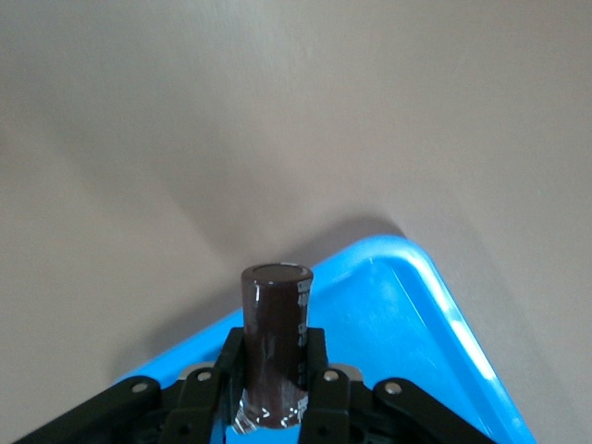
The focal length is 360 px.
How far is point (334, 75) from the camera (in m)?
0.24
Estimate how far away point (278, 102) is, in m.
0.25
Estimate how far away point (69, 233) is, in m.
0.27
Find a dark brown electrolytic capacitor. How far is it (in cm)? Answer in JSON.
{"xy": [276, 289], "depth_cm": 13.0}
